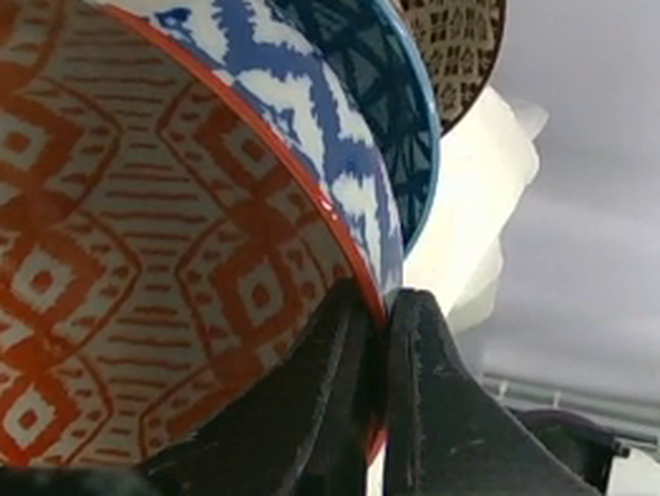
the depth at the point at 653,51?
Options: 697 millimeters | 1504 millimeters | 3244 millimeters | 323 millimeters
697 millimeters
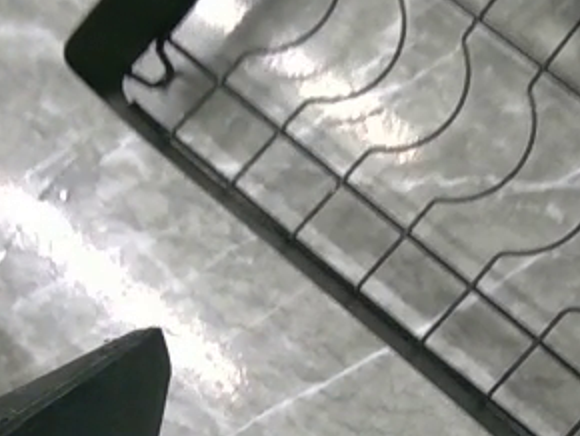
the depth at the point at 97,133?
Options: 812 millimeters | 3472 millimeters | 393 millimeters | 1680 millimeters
393 millimeters
